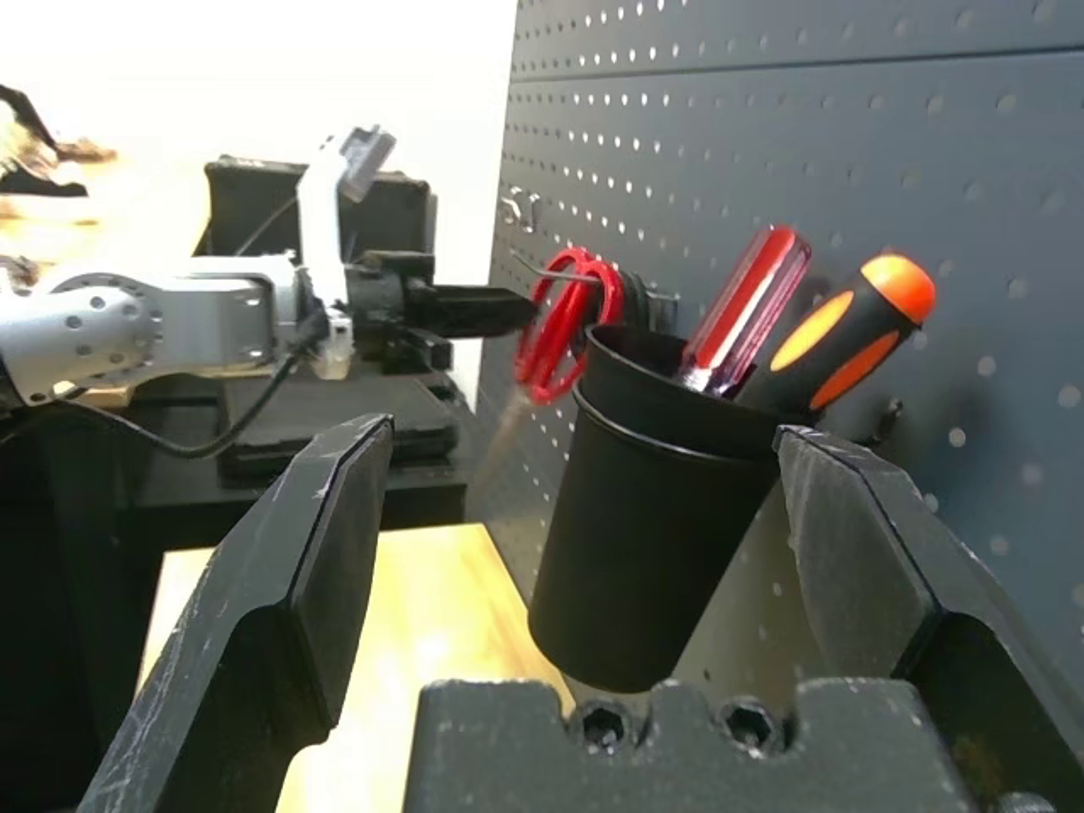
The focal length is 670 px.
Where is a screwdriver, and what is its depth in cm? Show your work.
Position in the image: (864, 320)
Edges: (810, 315), (867, 375)
Apparent size = √((867 − 810)² + (375 − 315)²) = 83 px
True size ≈ 2.4 cm
Depth = focal length × true size ÷ apparent size = 670 × 2.4 ÷ 83 = 19.4 cm
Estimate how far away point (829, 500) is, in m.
0.098
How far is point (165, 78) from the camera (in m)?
1.713
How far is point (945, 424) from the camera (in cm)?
21.7
